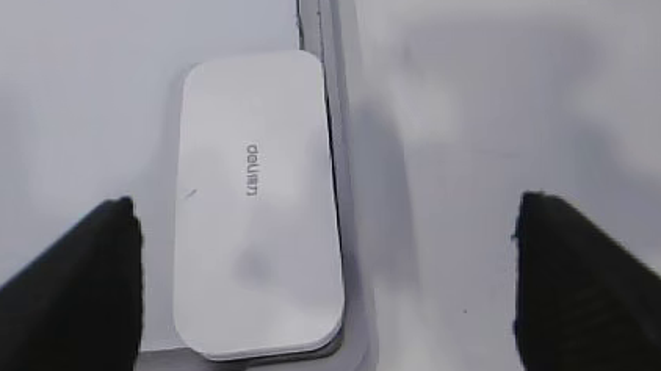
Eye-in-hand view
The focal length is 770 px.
the white eraser, width
[mm] No need to be exact. Tell me briefly.
=> Approximately 61mm.
distance from camera to the white eraser? [mm] No need to be exact. Answer in a sentence.
=> That's 291mm.
